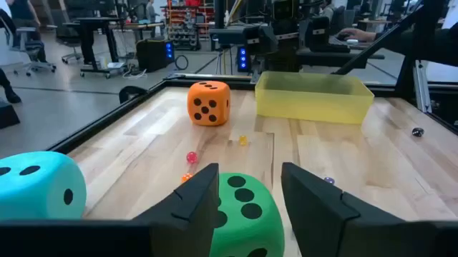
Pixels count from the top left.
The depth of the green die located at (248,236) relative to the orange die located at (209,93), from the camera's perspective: closer.
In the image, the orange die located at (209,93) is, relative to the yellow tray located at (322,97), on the left.
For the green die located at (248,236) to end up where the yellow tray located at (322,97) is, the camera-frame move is 7.2 inches to the right, 5.9 inches up and 12.9 inches forward.
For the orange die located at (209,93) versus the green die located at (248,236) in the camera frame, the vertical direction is up.
